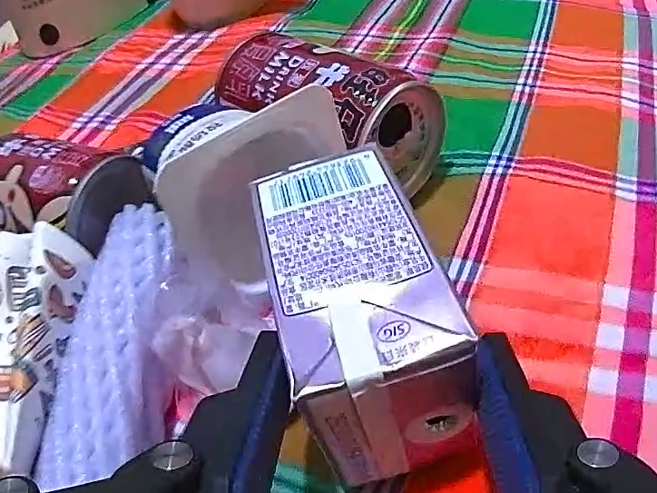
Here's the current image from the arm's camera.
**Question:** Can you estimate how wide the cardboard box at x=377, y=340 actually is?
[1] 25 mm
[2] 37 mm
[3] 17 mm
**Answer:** [2] 37 mm

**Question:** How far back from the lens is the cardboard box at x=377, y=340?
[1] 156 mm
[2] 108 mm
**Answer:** [2] 108 mm

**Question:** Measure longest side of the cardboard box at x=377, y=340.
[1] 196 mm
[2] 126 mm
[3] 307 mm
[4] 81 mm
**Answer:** [4] 81 mm

